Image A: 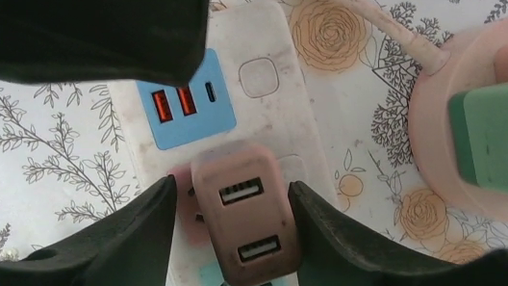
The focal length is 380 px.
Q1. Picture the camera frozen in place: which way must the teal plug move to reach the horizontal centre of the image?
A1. left

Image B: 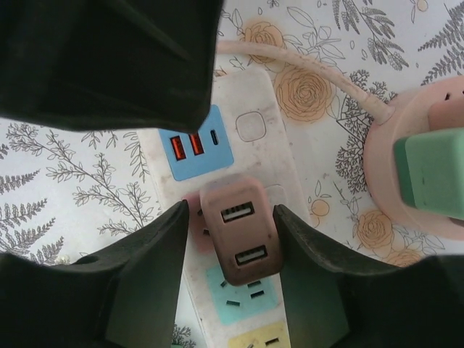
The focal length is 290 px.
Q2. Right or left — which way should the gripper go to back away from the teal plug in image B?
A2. left

